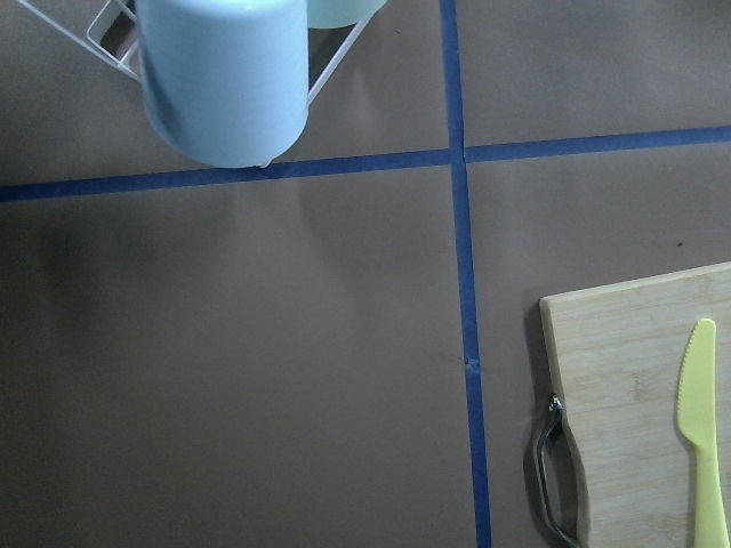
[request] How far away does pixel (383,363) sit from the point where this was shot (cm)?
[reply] It's 34.1 centimeters away.
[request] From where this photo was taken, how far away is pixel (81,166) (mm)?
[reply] 334 millimeters, roughly.
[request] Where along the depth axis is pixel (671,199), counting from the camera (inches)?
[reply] Estimated at 13.1 inches.
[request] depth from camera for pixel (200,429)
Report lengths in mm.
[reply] Roughly 344 millimeters.
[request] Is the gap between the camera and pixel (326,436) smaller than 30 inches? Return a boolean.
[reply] true
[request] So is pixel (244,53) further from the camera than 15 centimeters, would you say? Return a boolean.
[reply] true
